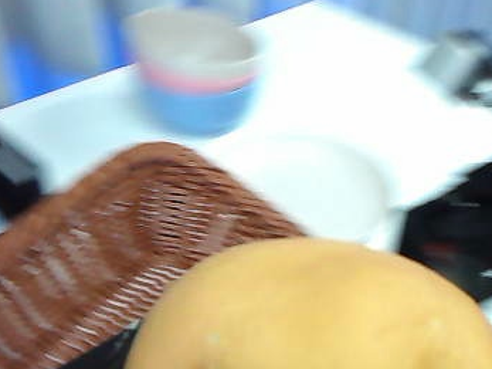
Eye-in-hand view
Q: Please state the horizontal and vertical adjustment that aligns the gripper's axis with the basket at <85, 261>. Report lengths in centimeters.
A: Shift 16.2 centimeters left and 9.9 centimeters down.
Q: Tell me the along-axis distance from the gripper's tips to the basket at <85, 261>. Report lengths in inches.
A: The basket at <85, 261> is 10.0 inches ahead.
